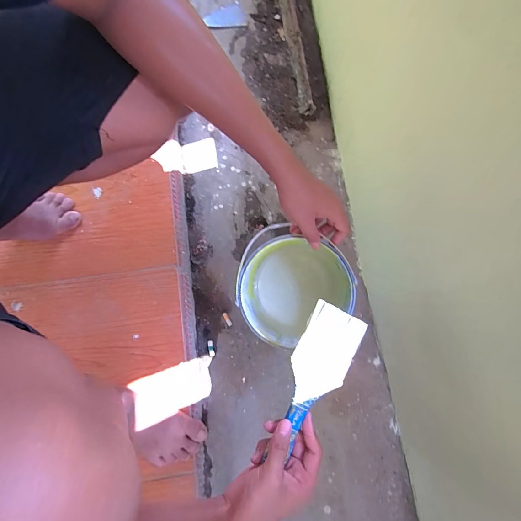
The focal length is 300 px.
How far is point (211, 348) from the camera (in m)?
0.641
